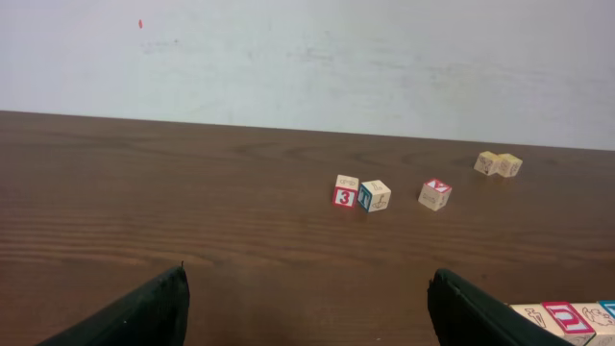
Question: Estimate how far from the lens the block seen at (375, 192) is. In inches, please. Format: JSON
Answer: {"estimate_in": 15.7}

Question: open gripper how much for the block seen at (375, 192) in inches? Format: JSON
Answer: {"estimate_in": 1.7}

